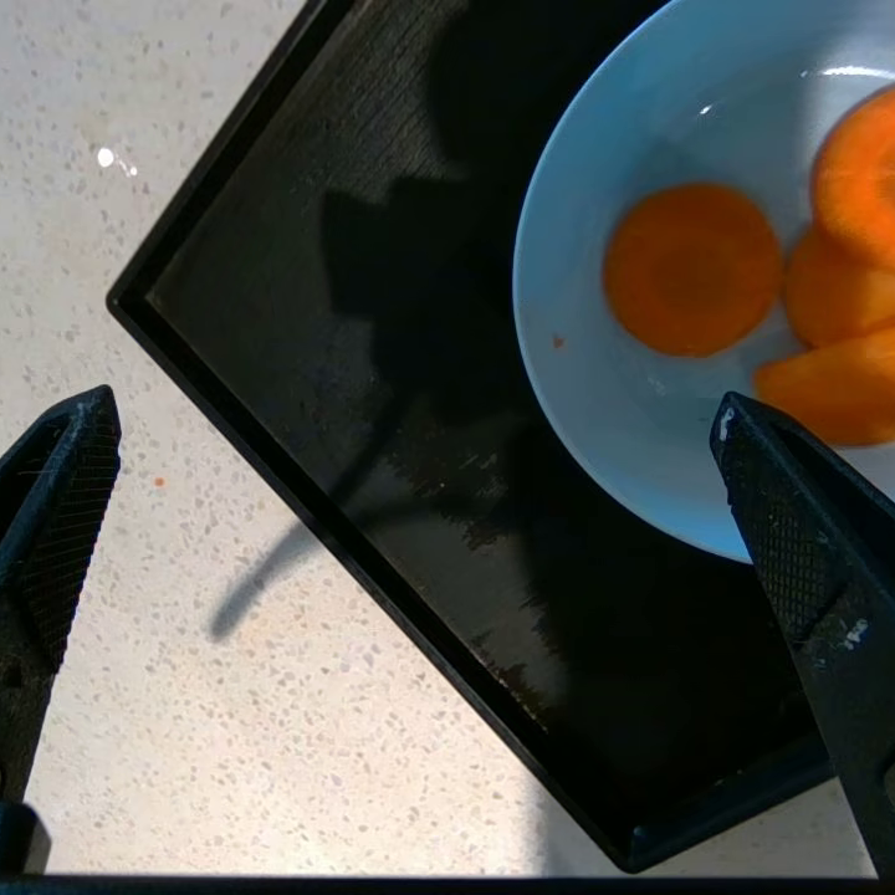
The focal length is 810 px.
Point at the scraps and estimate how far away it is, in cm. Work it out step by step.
Location: (691, 269)
Edges: (671, 187), (712, 353)
Size in pixels = √((712 − 671)² + (353 − 187)²) = 171 px
Physical size ≈ 4.0 cm
Depth = focal length × physical size / size in pixels = 810 × 4.0 / 171 = 18.9 cm
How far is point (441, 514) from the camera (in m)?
0.258
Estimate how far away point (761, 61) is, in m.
0.173
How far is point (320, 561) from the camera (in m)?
0.290
